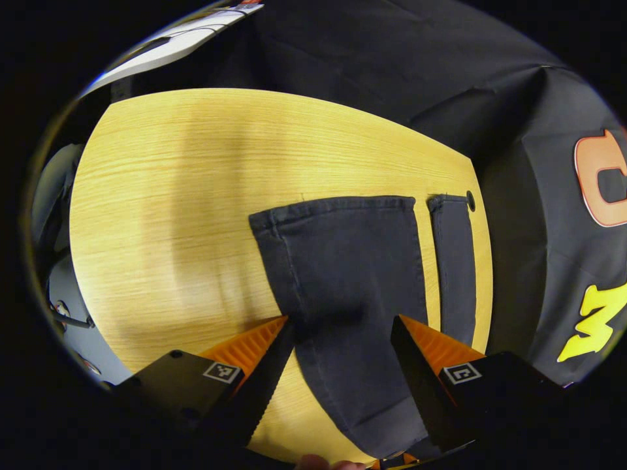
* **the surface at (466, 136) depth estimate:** 44.8 cm
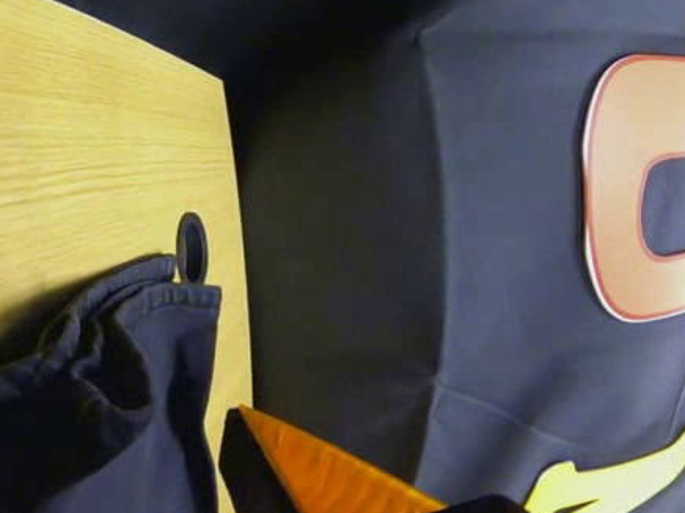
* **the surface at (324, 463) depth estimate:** 11.4 cm
